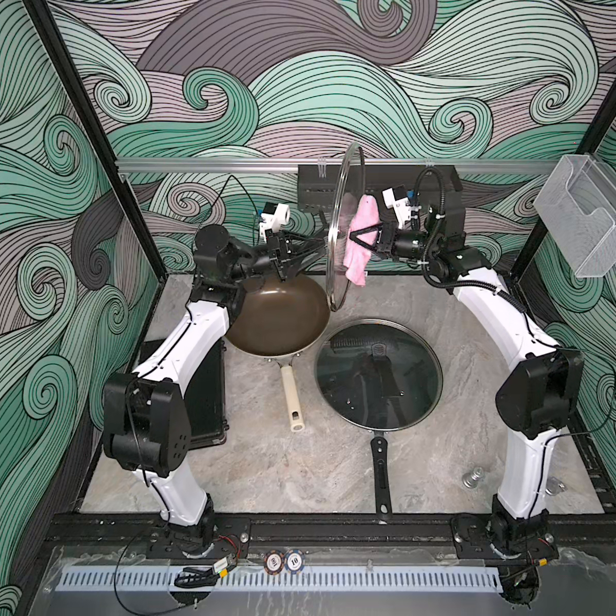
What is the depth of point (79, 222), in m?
0.871
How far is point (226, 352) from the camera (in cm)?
103.2
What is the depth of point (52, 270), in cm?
78.4
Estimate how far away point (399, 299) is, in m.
1.168
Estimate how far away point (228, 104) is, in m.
0.875
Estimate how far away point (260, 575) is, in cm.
71.3
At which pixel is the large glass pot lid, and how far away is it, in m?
(372, 373), 0.883 m
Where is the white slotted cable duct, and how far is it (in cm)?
(68, 579), 71.1 cm
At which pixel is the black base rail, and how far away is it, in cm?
(543, 534), 68.6 cm
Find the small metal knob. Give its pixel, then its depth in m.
(470, 480), 0.807 m
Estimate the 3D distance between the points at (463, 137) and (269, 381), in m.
0.796
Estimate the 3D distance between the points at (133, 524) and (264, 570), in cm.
29.6
